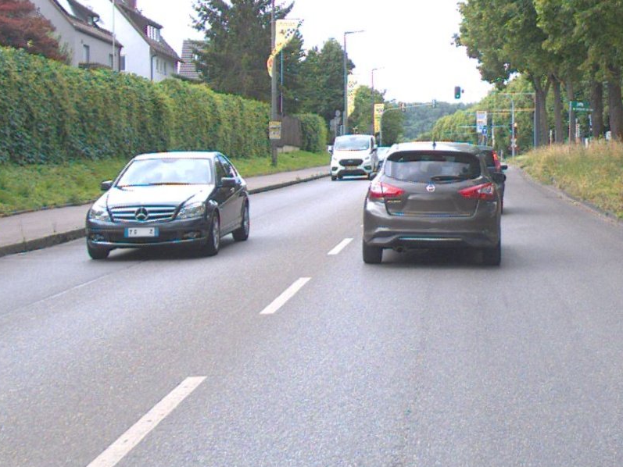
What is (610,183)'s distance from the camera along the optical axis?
30.8m

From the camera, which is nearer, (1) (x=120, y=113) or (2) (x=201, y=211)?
(2) (x=201, y=211)

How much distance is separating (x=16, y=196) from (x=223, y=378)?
2215 centimetres

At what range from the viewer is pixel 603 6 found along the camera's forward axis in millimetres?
31250

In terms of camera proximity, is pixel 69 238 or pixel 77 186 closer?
pixel 69 238

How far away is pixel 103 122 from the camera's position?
4188 centimetres

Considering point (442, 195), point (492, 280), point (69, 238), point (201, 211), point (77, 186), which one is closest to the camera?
point (492, 280)

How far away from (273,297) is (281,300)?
0.28m

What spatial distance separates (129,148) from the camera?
44282 millimetres

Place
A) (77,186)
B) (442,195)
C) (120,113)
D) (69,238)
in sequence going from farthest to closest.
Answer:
(120,113)
(77,186)
(69,238)
(442,195)

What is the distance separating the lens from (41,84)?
3599cm

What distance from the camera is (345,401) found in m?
7.68

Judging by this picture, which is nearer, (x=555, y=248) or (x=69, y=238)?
(x=555, y=248)

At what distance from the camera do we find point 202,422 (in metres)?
7.23

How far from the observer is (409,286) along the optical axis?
13801 millimetres

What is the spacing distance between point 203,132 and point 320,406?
163ft

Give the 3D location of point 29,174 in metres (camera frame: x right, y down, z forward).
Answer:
(-7.16, -1.47, 33.71)

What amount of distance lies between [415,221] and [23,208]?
589 inches

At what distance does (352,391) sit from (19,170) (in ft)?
91.2

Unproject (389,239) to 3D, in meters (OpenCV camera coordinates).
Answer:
(0.95, 0.07, 15.36)

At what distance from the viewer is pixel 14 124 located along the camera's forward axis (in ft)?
111

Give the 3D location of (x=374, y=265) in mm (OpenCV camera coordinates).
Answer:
(783, 383, 15730)

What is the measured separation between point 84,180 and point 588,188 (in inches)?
544
